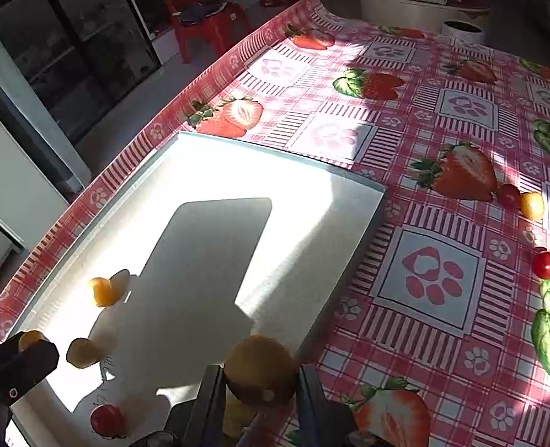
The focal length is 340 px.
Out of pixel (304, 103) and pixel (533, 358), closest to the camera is pixel (533, 358).
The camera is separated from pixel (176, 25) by 1.782 metres.
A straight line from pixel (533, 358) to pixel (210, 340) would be 0.220 metres long.
